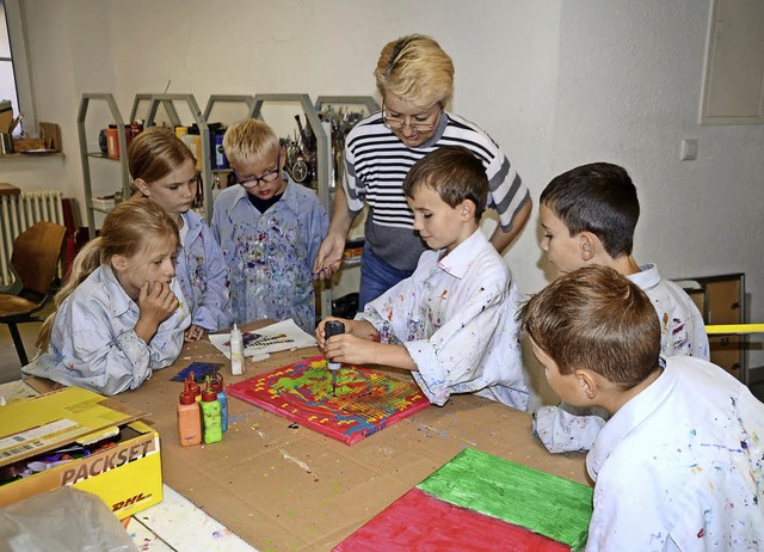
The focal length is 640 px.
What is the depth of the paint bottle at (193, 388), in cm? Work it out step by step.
Endpoints: (188, 373), (200, 400)
True size ≈ 6.8 cm
Size in the image = sqrt((200 - 188)^2 + (400 - 373)^2) = 30 px
Distance from the camera = focal length * true size / size in the image = 640 * 6.8 / 30 = 145.1 cm
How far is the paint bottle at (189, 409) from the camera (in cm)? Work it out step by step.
Endpoints: (186, 379), (191, 446)
True size ≈ 14.9 cm
Size in the image = sqrt((191 - 186)^2 + (446 - 379)^2) = 67 px
Distance from the camera = focal length * true size / size in the image = 640 * 14.9 / 67 = 142.3 cm
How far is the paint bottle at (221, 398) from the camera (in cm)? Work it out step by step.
Endpoints: (214, 373), (228, 429)
True size ≈ 13.5 cm
Size in the image = sqrt((228 - 214)^2 + (429 - 373)^2) = 58 px
Distance from the camera = focal length * true size / size in the image = 640 * 13.5 / 58 = 149.0 cm
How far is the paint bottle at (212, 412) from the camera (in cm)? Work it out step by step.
Endpoints: (209, 386), (213, 443)
True size ≈ 12.8 cm
Size in the image = sqrt((213 - 209)^2 + (443 - 386)^2) = 57 px
Distance from the camera = focal length * true size / size in the image = 640 * 12.8 / 57 = 143.7 cm
